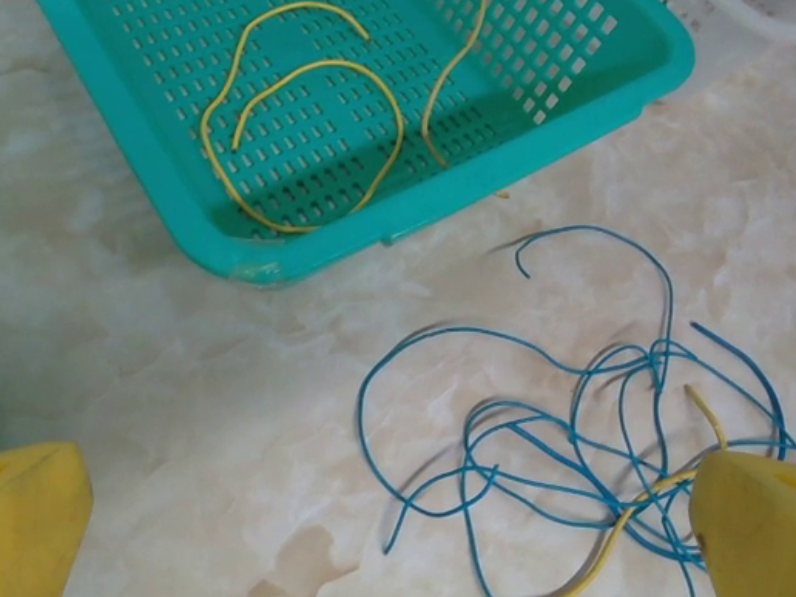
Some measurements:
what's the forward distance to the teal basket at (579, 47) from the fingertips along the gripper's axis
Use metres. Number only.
0.281

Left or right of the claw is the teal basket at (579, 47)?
right

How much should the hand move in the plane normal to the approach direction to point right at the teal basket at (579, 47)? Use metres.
right: 0.103, up: 0.030

